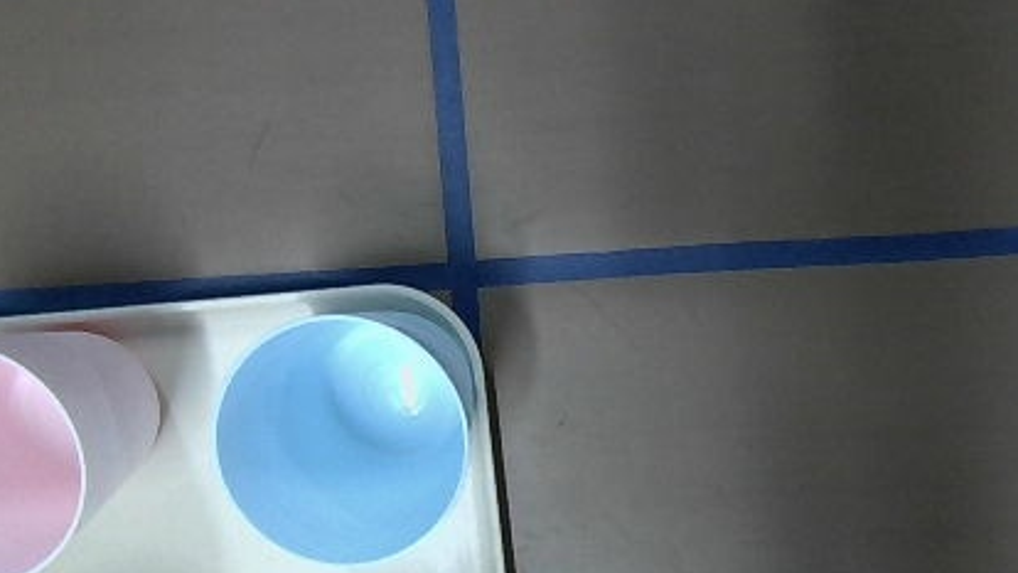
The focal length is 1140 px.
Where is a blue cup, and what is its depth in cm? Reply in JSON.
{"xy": [338, 419], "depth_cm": 41.6}
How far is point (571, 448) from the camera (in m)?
0.424
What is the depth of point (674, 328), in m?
0.416
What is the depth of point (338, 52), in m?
0.403
